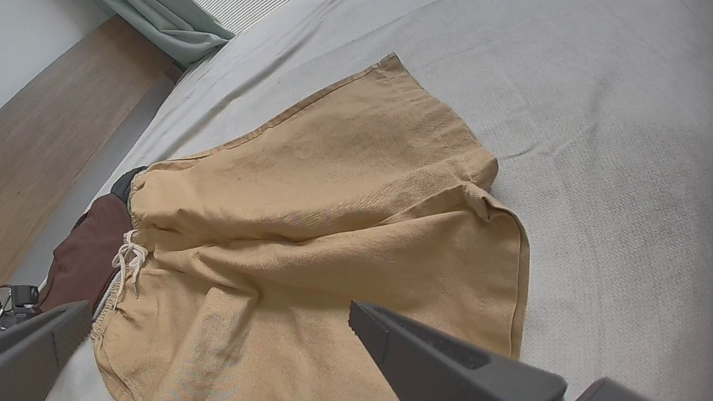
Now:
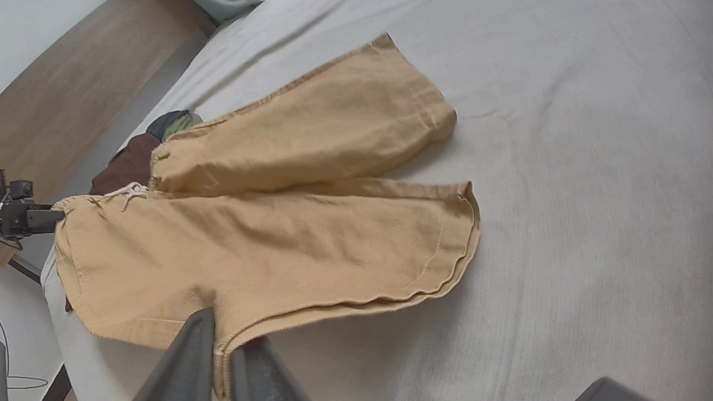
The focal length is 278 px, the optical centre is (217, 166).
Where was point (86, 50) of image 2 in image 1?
[47, 104]
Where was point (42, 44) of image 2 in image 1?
[0, 100]
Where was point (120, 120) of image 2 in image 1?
[85, 177]
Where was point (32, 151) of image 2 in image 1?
out of view
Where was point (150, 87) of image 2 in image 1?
[116, 139]
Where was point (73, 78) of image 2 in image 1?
[34, 134]
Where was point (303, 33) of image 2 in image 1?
[274, 71]
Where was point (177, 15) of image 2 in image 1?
[141, 63]
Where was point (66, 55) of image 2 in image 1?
[26, 110]
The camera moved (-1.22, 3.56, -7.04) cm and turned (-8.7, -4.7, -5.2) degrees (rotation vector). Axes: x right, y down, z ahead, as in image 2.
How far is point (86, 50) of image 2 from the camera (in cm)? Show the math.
In image 1: (47, 104)
Lens distortion: too large to triangulate
Depth ≈ 103.4 cm
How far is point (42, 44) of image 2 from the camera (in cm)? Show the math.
In image 1: (0, 100)
Lens distortion: too large to triangulate
Depth ≈ 95.1 cm
